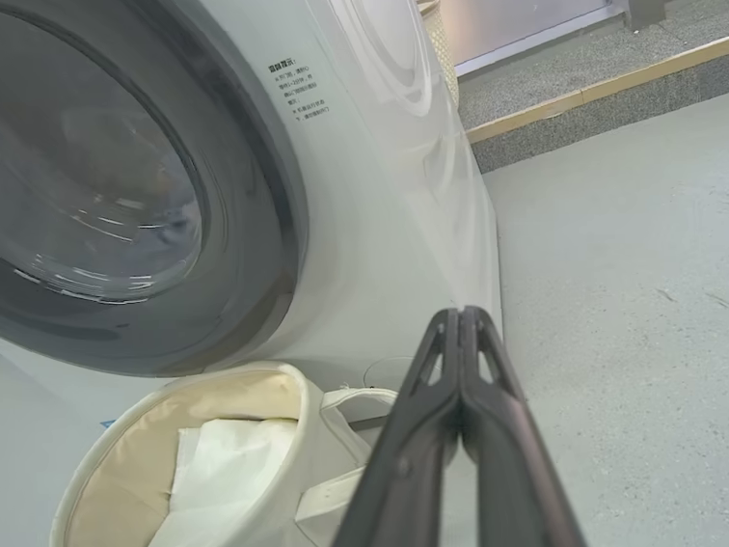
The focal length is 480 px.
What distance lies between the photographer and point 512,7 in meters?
1.167

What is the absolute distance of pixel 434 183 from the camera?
0.550 metres

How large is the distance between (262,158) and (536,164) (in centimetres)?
83.2

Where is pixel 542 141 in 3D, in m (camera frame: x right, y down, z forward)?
(0.416, -0.313, 1.060)

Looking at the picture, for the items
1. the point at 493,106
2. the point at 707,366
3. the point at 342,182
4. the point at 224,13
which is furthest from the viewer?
the point at 493,106

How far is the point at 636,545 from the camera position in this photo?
436 millimetres

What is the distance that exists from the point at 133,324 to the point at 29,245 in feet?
0.499

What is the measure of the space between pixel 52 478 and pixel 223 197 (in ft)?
2.852

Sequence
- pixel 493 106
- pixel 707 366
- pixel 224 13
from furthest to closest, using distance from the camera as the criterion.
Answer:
pixel 493 106 → pixel 707 366 → pixel 224 13

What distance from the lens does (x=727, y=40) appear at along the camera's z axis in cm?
85.0

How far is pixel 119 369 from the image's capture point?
0.630 meters

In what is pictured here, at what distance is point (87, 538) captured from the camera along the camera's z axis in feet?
1.936

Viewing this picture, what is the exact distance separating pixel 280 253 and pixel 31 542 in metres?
0.807

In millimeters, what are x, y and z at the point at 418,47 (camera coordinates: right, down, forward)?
(70, -304, 625)

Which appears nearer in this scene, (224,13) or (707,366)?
(224,13)

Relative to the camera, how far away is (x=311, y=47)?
373 millimetres

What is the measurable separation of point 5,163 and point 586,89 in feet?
3.297

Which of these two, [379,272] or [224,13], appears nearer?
[224,13]

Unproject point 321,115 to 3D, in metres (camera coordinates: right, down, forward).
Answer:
(-0.035, -0.132, 0.406)

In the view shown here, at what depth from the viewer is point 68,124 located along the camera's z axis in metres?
0.525

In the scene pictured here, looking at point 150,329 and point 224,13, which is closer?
point 224,13

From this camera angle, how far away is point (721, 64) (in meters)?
0.878

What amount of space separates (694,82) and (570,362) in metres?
0.758
